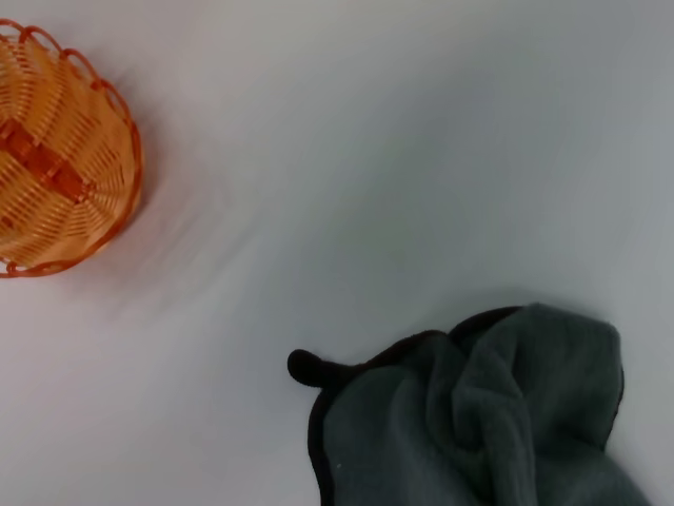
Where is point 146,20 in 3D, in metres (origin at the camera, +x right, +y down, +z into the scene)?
(-0.089, -0.117, 0.339)

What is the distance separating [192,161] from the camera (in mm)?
336

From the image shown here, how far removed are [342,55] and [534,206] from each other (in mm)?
123

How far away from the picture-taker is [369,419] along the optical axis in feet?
0.998

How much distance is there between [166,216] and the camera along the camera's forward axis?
337 millimetres

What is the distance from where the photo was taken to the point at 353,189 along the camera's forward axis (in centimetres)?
33.3

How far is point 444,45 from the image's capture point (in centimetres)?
33.2

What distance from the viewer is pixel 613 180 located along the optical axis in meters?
0.327

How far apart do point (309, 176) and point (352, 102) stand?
43 mm

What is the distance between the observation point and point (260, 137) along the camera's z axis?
1.099 ft

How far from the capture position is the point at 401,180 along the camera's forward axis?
331mm

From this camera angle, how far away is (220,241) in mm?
335

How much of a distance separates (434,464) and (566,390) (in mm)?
80

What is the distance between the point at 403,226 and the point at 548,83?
101 mm

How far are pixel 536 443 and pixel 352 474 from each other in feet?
0.278

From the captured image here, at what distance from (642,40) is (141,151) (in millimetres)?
257

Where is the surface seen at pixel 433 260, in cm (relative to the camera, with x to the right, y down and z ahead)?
(5.7, 0.7, 33.0)

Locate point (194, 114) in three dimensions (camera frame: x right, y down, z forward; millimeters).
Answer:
(-64, -68, 337)
